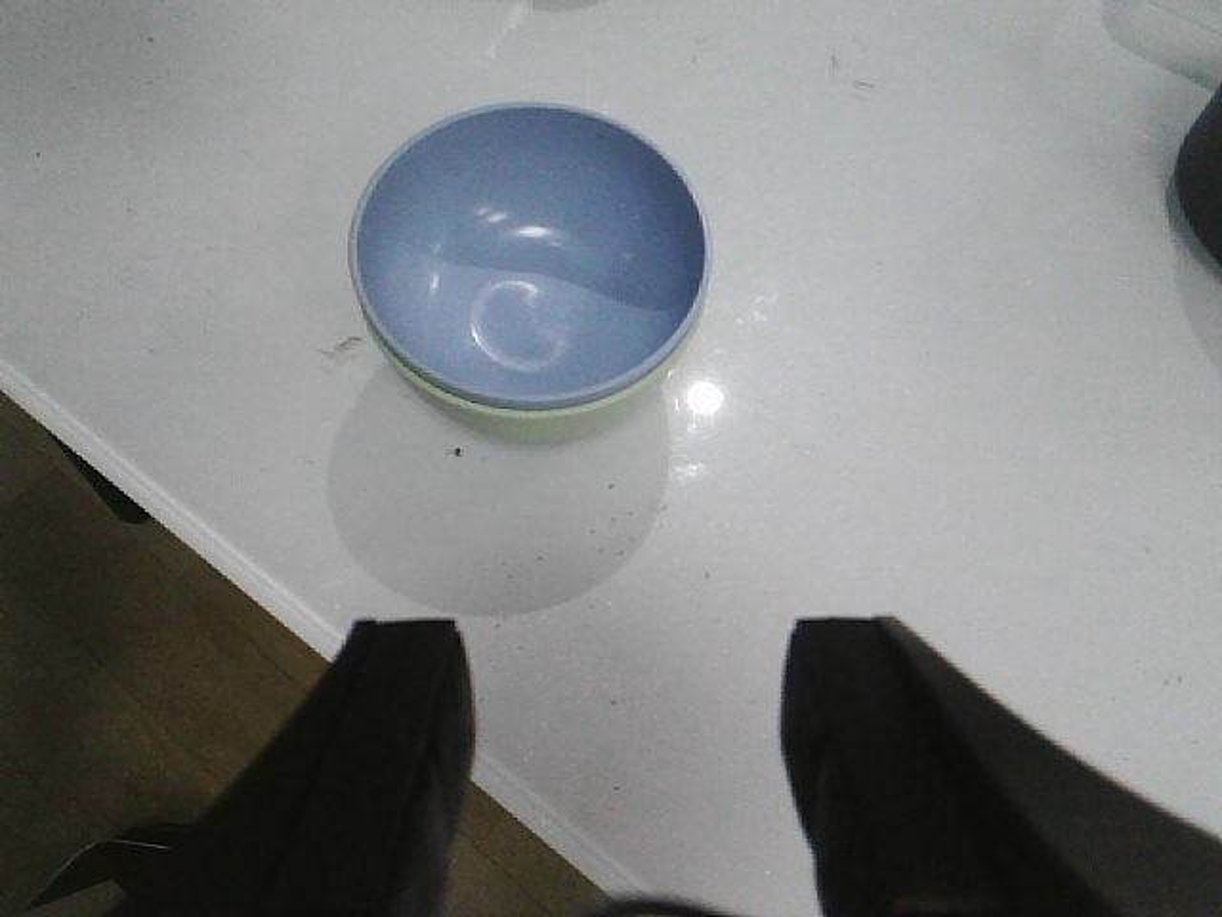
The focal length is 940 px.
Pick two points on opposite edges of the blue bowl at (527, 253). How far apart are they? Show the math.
Physical span ≈ 13.2 cm
Edges: (350, 258), (705, 258)
Span in the image = 705 − 350 = 355 px
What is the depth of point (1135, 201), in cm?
47.7
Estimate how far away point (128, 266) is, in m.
0.431
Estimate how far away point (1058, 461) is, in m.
0.398
